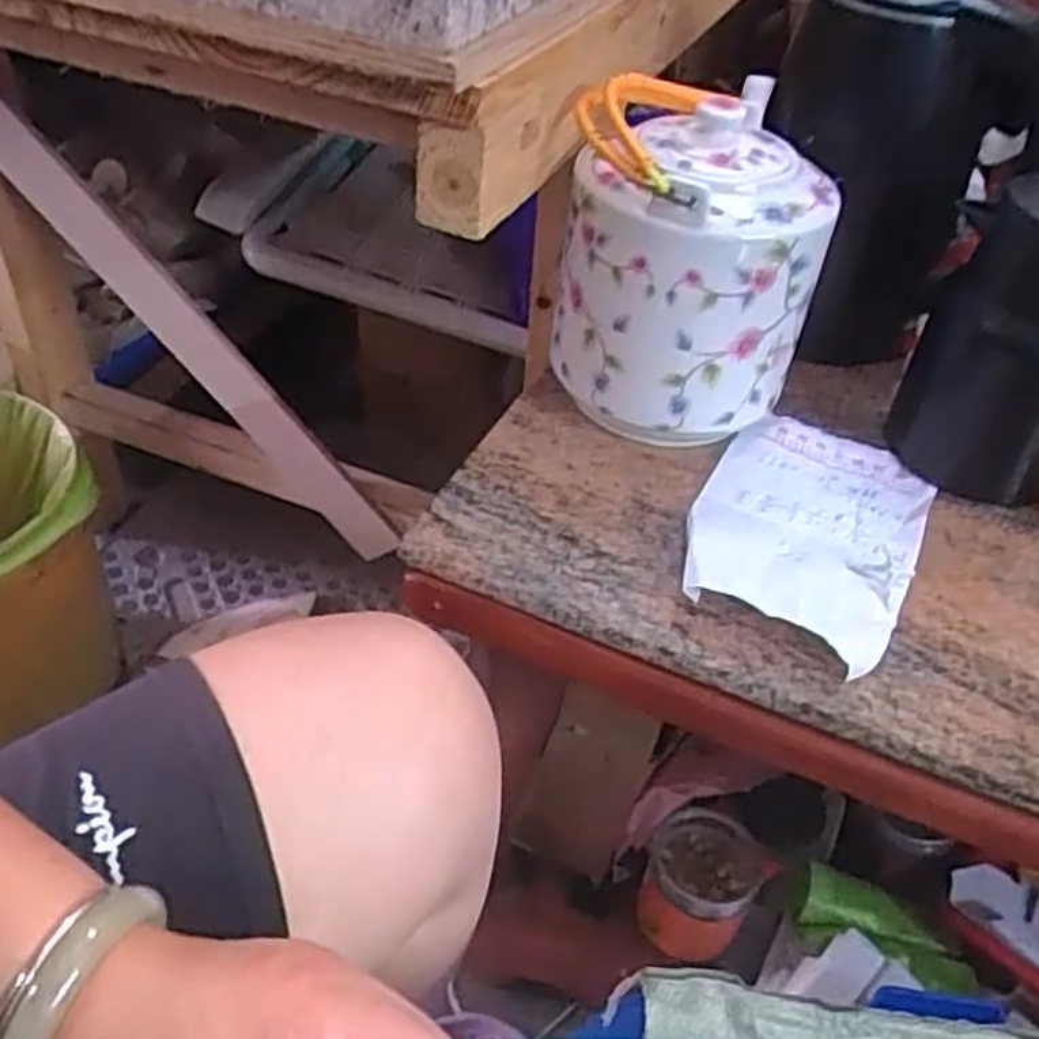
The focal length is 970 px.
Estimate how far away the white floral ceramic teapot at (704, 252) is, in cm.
59.5
